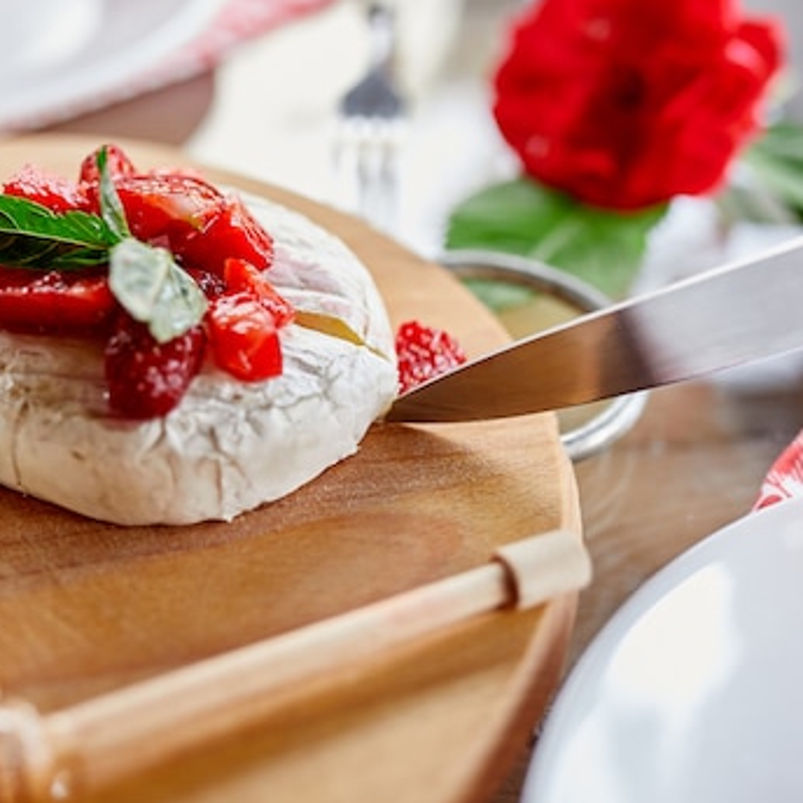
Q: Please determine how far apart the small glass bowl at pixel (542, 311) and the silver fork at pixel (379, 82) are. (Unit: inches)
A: 5.7 inches.
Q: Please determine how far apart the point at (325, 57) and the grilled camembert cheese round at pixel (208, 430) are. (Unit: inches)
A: 12.4 inches.
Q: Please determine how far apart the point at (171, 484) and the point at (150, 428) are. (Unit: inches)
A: 0.6 inches.
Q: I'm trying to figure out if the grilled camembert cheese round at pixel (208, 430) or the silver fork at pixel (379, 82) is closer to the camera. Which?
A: The grilled camembert cheese round.
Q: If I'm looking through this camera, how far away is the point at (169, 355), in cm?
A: 52.0 centimetres.
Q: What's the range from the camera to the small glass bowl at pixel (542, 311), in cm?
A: 63.7 centimetres.
